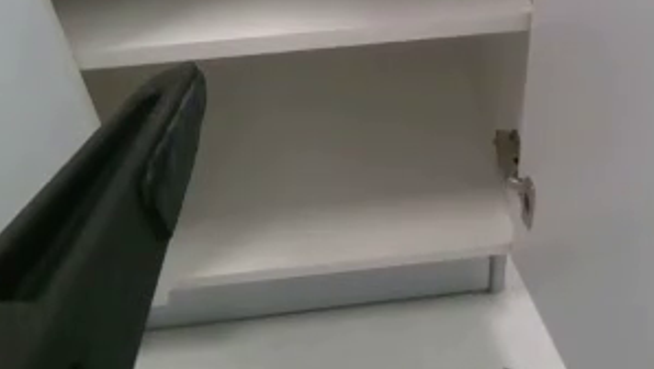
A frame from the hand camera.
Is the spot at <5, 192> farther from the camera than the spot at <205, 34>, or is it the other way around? spot at <5, 192>
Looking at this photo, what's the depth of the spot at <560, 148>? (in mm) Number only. 520
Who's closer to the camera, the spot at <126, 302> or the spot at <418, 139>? spot at <126, 302>
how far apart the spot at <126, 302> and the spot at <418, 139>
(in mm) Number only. 690
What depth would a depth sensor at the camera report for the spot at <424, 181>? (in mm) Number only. 743
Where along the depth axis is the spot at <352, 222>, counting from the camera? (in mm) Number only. 733
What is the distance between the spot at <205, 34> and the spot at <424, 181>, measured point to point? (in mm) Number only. 286
